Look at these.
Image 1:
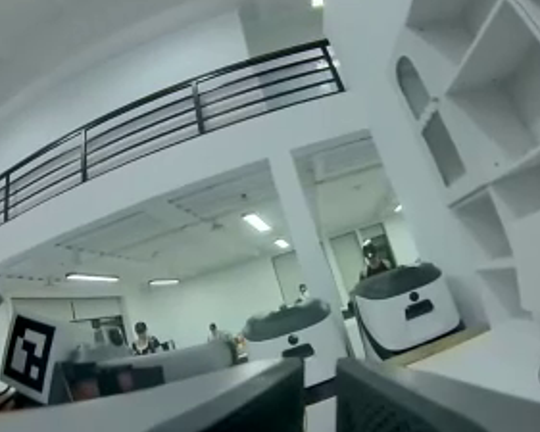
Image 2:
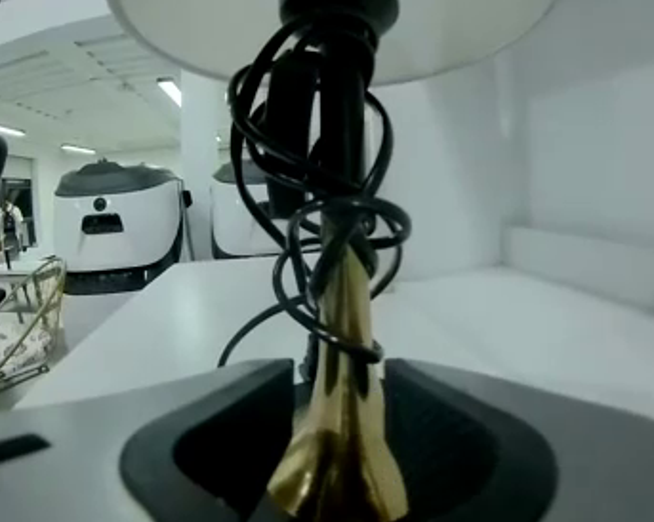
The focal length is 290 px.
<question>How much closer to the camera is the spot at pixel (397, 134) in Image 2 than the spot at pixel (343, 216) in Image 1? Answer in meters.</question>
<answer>3.85 metres</answer>
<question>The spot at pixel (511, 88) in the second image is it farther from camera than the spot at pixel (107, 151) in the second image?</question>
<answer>no</answer>
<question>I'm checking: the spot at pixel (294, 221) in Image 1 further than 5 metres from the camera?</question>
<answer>no</answer>
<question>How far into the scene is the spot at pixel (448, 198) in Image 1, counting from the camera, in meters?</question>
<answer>0.92 metres</answer>
